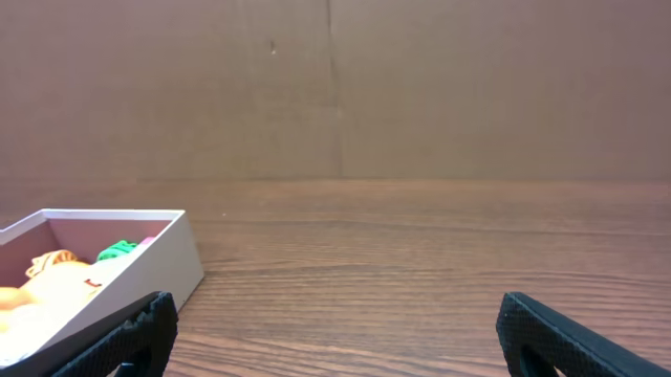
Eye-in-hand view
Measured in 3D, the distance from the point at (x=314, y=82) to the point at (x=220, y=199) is 10.4 inches.
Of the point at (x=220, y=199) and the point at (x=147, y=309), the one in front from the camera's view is the point at (x=147, y=309).
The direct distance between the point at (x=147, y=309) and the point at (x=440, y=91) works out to 21.4 inches.
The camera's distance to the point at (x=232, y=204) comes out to 23.1 inches.
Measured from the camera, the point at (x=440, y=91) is 21.4 inches away.
